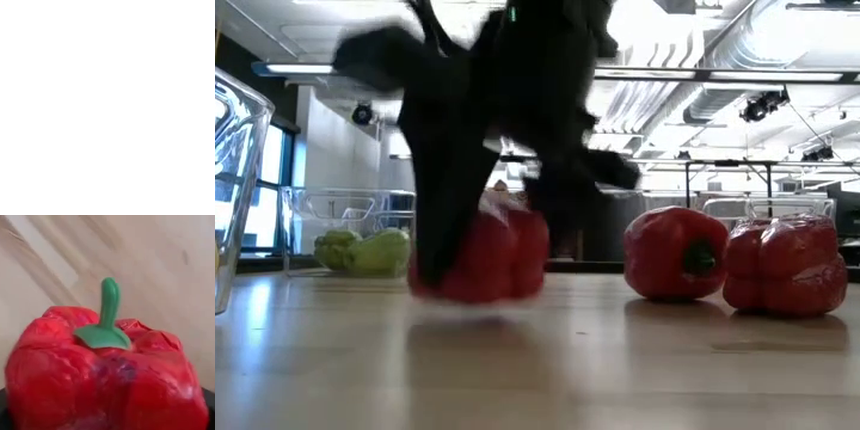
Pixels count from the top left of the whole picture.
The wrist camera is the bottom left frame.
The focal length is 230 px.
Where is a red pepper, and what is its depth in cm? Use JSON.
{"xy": [107, 392], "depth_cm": 6.5}
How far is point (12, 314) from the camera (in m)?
0.13
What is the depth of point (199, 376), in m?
0.12
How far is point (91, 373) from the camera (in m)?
0.07
